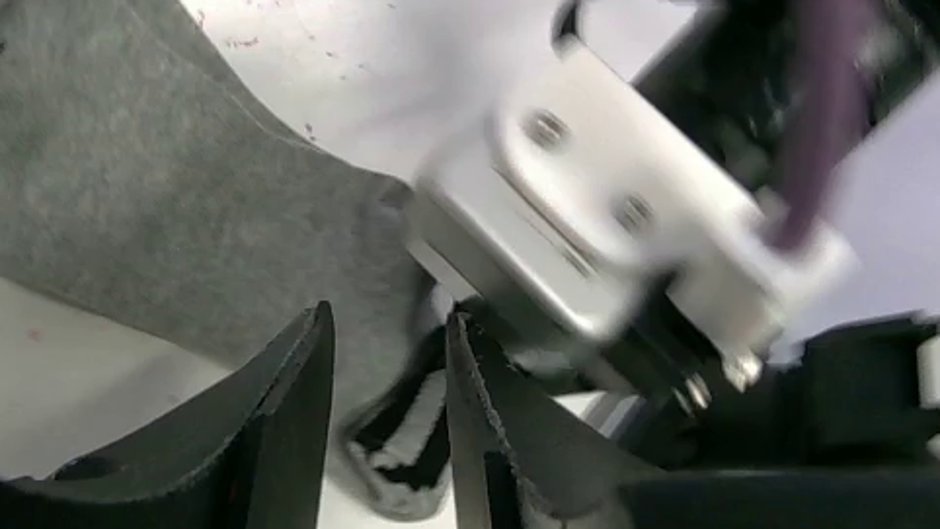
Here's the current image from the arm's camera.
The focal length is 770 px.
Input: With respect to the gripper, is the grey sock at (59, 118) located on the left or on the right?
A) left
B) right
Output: A) left
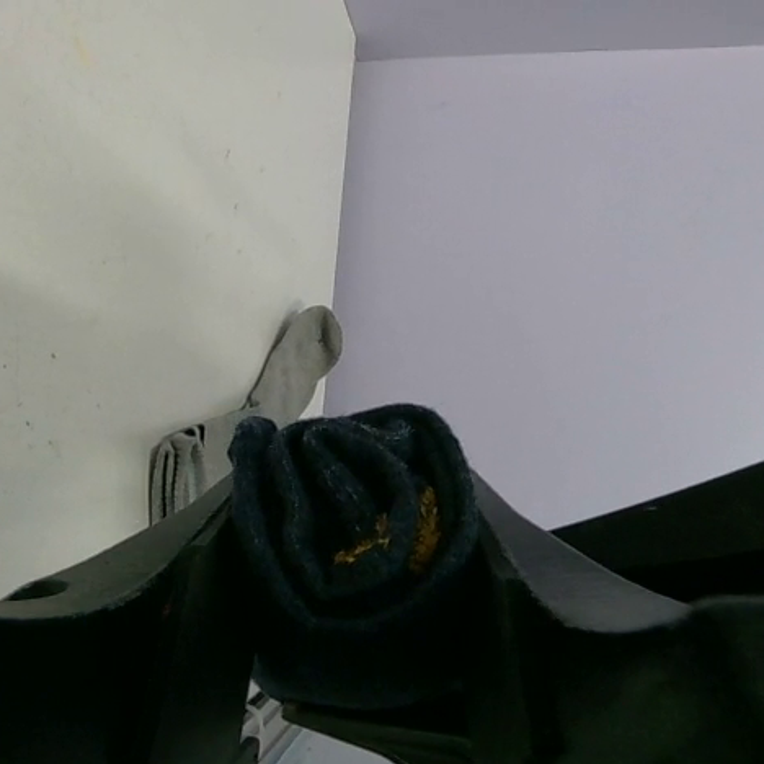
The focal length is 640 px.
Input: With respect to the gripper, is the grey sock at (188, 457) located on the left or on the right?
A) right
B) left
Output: B) left
